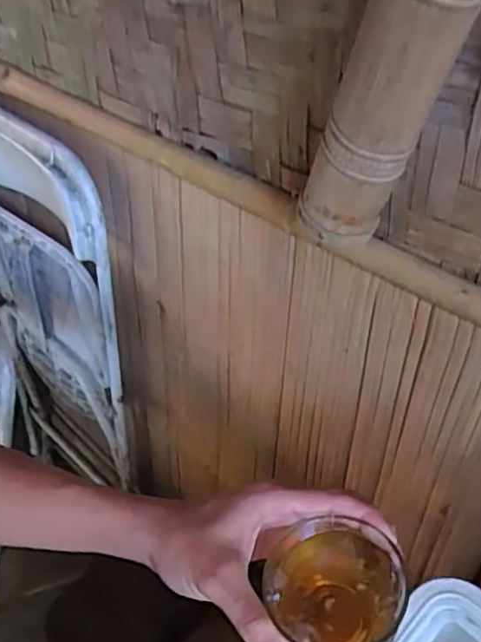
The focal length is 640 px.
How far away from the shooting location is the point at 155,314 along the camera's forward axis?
41.62 inches

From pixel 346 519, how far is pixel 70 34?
2.632ft

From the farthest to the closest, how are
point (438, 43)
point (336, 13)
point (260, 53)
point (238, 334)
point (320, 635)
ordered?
point (238, 334) → point (260, 53) → point (336, 13) → point (438, 43) → point (320, 635)

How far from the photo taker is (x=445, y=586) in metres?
0.444

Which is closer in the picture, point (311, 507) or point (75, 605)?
point (311, 507)

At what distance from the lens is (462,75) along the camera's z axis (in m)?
0.518

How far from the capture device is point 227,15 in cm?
67.2

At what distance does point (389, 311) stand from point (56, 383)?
2.706 ft

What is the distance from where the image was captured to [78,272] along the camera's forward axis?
1.062 metres

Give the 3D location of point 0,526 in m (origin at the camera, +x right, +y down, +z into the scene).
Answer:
(-0.157, 0.135, 0.424)

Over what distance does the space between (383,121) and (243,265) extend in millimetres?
373

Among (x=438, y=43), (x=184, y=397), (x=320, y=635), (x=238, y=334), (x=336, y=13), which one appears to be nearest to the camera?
(x=320, y=635)

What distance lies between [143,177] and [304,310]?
0.311m

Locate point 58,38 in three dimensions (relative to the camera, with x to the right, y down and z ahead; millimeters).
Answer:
(-251, -390, 947)

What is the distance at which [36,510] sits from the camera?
412 millimetres

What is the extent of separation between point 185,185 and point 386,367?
1.162 ft

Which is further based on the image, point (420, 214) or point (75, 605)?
point (75, 605)

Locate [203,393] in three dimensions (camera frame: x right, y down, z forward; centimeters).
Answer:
(-5.9, 12.1, 105.5)

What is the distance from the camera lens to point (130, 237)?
103.7 centimetres

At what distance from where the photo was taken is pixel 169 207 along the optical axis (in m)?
0.912

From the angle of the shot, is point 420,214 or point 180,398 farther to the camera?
point 180,398

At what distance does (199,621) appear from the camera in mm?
1130

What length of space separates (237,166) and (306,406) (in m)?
0.319
